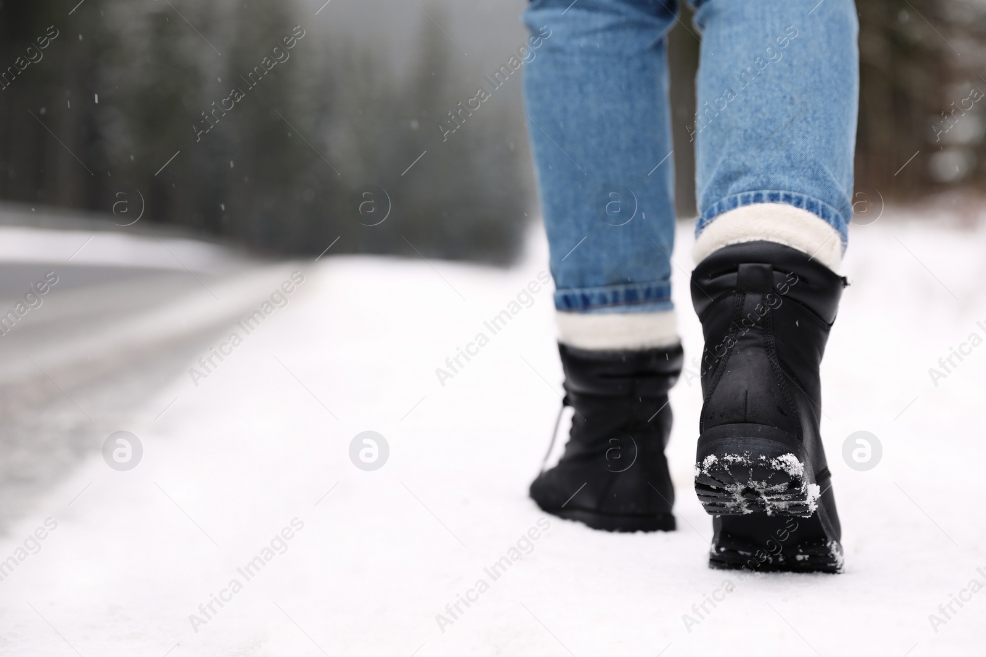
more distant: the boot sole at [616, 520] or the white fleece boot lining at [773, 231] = the boot sole
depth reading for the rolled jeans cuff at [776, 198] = 77.5 cm
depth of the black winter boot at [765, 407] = 74.6 cm
